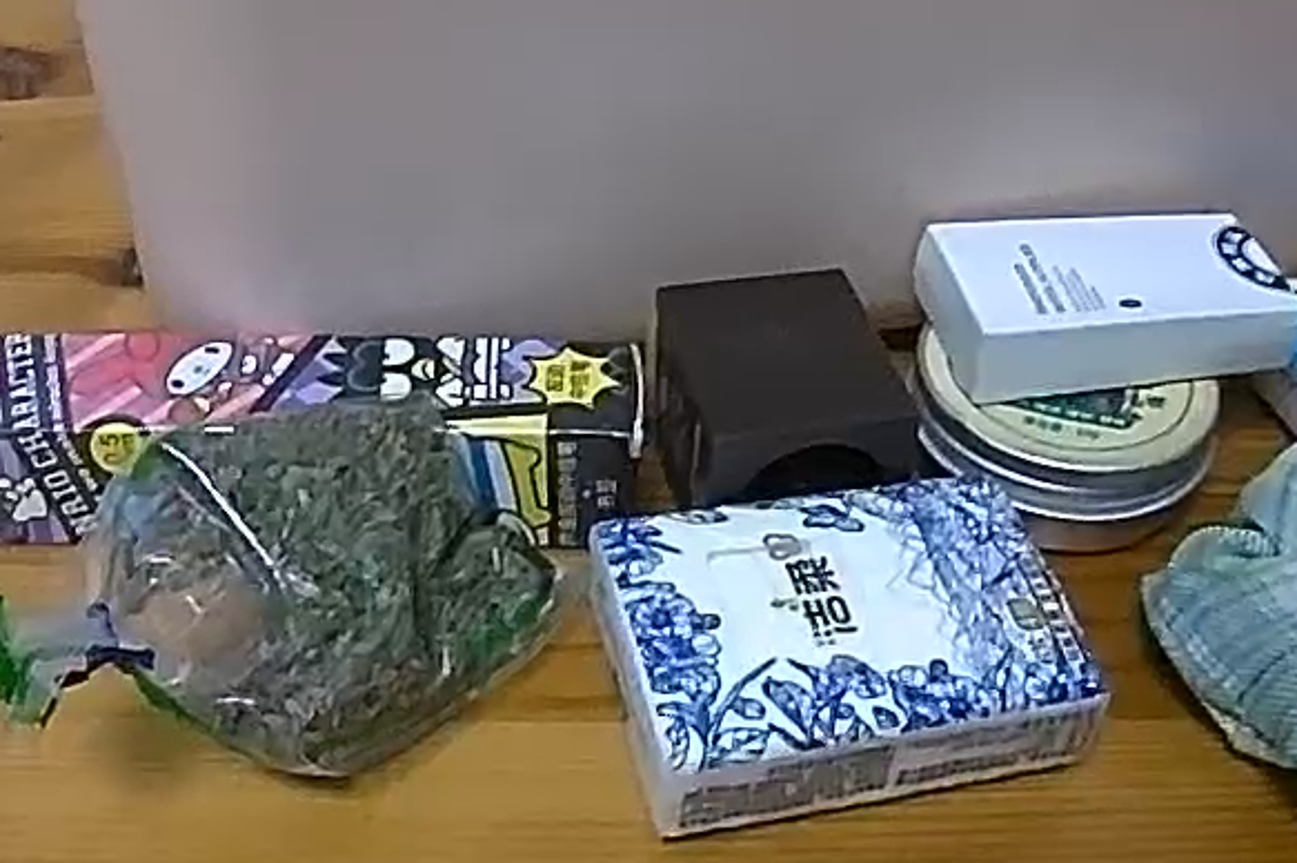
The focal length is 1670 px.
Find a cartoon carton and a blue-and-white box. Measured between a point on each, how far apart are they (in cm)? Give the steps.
Cartoon carton: at (283, 410), depth ≈ 24.5 cm
Blue-and-white box: at (839, 648), depth ≈ 22.3 cm
Offset in the image plane ≈ 8.7 cm
Depth offset = 24.5 − 22.3 = 2.2 cm
Distance = √(offset in the image plane² + depth offset²) = √(8.7² + 2.2²) = 9.0 cm
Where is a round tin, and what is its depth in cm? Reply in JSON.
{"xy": [1068, 479], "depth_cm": 25.4}
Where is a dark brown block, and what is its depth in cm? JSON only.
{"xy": [779, 390], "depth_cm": 24.8}
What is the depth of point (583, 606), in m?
0.258
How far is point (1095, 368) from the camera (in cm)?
25.9
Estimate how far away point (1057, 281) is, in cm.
25.9
